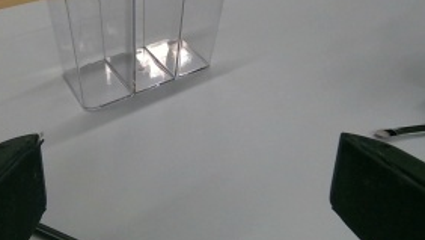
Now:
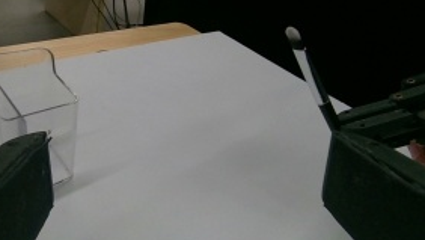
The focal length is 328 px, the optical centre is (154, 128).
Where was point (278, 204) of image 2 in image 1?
out of view
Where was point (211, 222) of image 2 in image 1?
[358, 107]
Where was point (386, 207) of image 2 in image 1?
on the gripper
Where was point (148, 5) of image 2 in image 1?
out of view
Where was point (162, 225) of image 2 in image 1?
[306, 108]
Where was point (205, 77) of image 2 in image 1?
out of view
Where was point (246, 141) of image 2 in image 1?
[384, 37]
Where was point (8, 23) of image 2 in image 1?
out of view
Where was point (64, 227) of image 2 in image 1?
[211, 106]
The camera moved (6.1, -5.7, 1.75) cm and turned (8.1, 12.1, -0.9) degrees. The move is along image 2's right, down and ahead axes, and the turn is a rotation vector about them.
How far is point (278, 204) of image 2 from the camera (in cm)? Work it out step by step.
Match in image 1: out of view, so can't triangulate
Estimated depth: about 32.1 cm
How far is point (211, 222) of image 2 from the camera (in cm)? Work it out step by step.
Match in image 1: (358, 107)
Lens distortion: small
With the camera's turn undone = (358, 107) rotated by (-8.1, -12.1, 0.9) degrees = (272, 156)
Shift in y = 156 - 222 = -66 px
Pixels from centre = 156 - 128 = 28 px
Depth = (focal length * move down - pixels from centre * move ahead) / shift = (328 * (-5.7) - 28 * 1.75) / (-66) = (-1869.6 - 49) / (-66) = -1918.6 / (-66) = 29.1 cm
